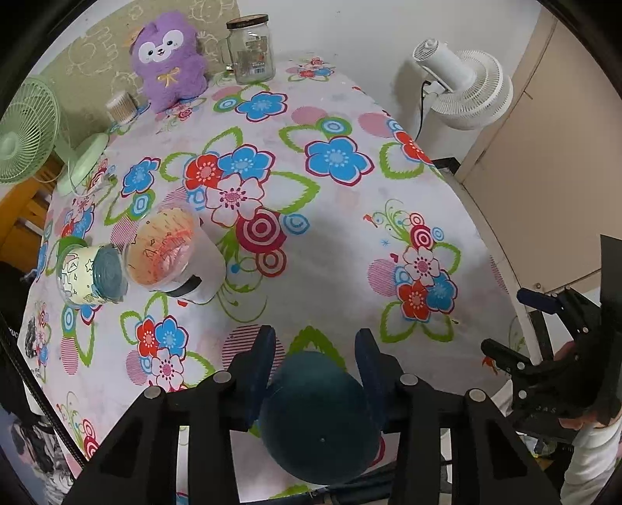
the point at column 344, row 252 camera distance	0.22 m
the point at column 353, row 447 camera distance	0.08 m
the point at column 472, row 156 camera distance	0.95 m
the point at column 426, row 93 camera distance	0.46 m
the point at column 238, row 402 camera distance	0.07 m
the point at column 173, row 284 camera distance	0.15 m
